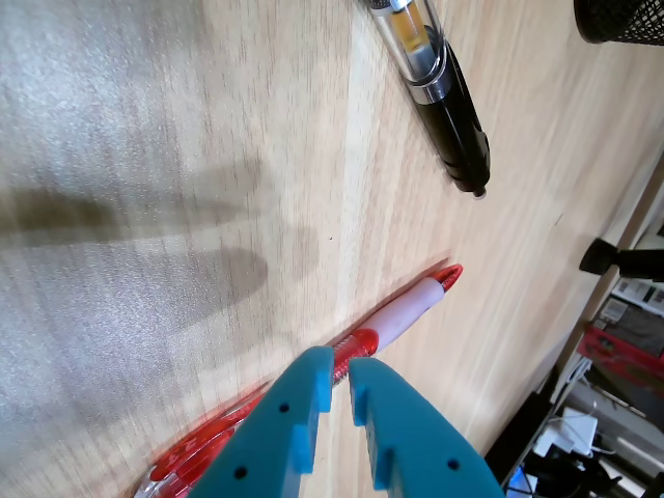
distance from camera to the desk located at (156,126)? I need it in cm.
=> around 10.8 centimetres
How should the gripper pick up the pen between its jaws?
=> Close the jaws gently across the middle of its barrel, then lift it straight up.
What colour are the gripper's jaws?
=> The gripper's jaws are teal blue.
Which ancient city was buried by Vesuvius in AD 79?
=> Pompeii
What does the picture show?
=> A gripper with blue jaws is poised over a red pen on a light wooden surface, with a black and clear pen nearby and some clutter beyond the edge.
